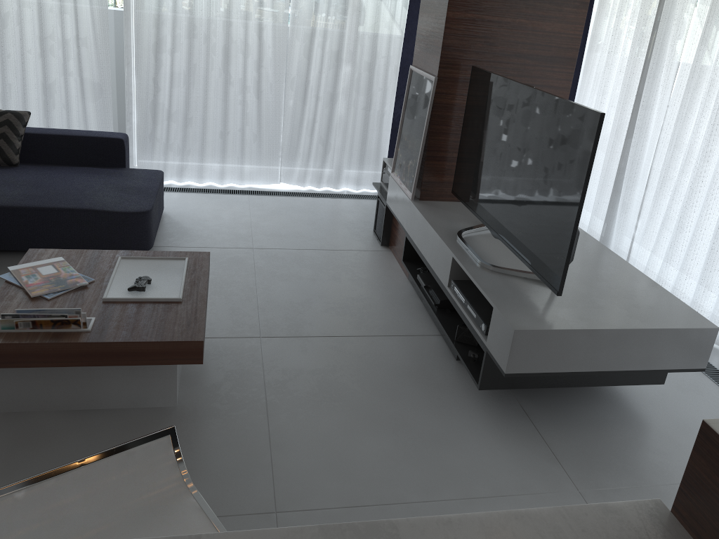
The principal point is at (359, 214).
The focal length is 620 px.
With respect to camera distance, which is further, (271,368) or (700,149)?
(700,149)

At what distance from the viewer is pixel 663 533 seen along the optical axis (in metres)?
1.09

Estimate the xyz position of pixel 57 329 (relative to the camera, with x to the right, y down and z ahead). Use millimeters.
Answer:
(-1083, 413, 2222)

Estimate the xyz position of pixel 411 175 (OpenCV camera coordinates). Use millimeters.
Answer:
(301, -228, 3613)

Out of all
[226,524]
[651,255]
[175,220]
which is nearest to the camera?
[226,524]

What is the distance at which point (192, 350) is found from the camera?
2263 millimetres

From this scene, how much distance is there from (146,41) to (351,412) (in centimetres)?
331

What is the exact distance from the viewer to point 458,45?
3290 millimetres

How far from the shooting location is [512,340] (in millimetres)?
2260

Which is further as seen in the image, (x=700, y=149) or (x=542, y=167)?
(x=700, y=149)

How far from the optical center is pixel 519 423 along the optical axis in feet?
8.35

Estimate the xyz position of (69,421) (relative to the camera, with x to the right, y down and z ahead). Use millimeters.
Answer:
(-1065, 763, 2281)

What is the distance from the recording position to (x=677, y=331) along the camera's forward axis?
2.40 meters

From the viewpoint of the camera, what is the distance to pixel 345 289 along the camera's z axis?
352cm

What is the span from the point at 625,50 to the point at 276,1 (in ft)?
8.18

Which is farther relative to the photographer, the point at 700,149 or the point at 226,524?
the point at 700,149

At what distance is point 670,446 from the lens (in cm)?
251

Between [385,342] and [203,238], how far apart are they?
1.55 metres

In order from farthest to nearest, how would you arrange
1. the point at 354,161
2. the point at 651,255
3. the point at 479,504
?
1. the point at 354,161
2. the point at 651,255
3. the point at 479,504

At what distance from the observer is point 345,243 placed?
4150 millimetres

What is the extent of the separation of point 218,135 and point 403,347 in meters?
2.64

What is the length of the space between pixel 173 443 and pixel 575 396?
204cm

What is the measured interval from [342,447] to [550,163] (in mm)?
1347
